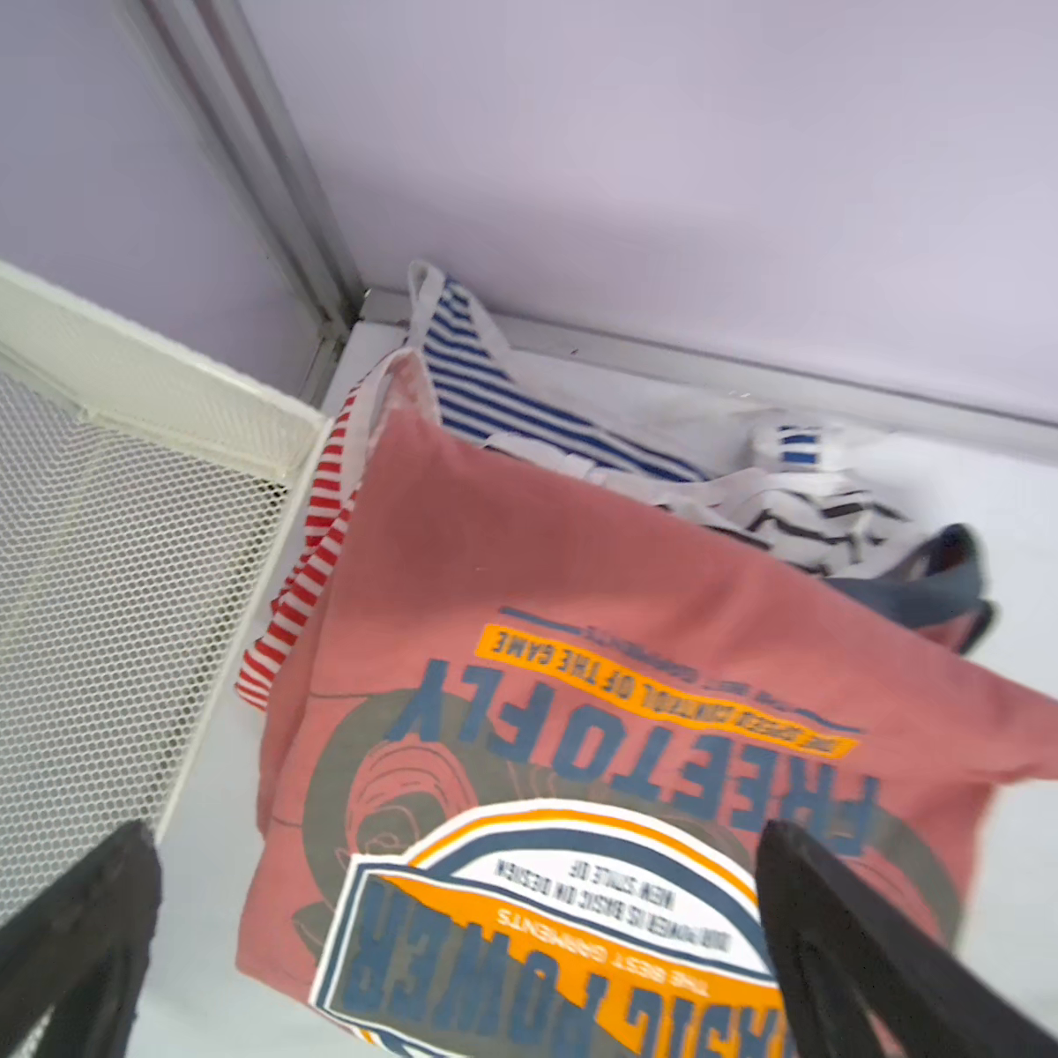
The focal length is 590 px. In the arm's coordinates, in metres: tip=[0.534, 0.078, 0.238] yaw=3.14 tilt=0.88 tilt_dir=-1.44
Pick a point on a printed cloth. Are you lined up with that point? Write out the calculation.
Printed cloth: pixel (569, 689)
Spot straight below the gripper: (521, 821)
Error right in the picture ~ 0.018 m
Error up in the picture ~ 0.037 m
Picture right, in the arm's axes = (cos(yaw), sin(yaw)) = (cos(3.14), sin(3.14)) = (-1.000, 0.002)
Picture up, in the arm's axes = (-sin(yaw), cos(yaw)) = (-0.002, -1.000)
Move = error right * picture right + error up * picture up = 0.018 * (-1.000, 0.002) + 0.037 * (-0.002, -1.000) = (-0.018, -0.037) m
Target = tip + move = (0.534, 0.078) + (-0.018, -0.037) = (0.516, 0.041) m
Distance to move = sqrt((-0.018)**2 + (-0.037)**2) = 0.041 m
Lined up (within 0.02 m)? 0.041 >= 0.02, so no
